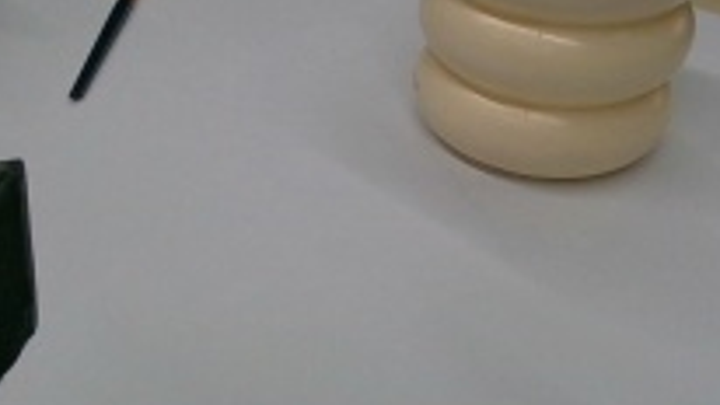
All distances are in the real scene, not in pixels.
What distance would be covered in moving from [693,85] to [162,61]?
9.90 inches

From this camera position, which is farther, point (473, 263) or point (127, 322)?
point (473, 263)

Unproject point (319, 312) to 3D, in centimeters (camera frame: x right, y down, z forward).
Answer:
(-1.3, 3.4, 24.0)

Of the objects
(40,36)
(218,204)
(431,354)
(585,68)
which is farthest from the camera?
(40,36)

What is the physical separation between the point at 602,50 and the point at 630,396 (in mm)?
111

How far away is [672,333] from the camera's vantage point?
0.236 m

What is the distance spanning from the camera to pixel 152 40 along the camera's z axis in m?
0.383

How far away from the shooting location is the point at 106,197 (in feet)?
0.927

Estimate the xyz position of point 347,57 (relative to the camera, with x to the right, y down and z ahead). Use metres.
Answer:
(-0.006, -0.072, 0.369)

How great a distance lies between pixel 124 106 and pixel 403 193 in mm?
136

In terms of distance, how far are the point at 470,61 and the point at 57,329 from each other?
164 mm

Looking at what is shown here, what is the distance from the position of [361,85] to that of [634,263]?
0.482 ft

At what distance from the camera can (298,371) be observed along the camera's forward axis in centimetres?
22.3

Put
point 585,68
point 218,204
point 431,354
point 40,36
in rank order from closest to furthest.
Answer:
point 431,354
point 585,68
point 218,204
point 40,36

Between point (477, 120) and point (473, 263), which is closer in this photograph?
point (473, 263)

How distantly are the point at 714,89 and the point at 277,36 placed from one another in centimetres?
21.0

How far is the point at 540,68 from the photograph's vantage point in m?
0.259

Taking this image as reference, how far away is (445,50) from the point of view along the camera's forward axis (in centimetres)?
28.1

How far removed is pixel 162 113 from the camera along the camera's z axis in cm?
32.8

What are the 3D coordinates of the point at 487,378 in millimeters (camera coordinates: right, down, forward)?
(36, 49, 222)

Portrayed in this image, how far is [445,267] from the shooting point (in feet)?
0.841

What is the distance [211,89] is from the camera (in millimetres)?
344

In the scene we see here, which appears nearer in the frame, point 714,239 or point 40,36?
point 714,239
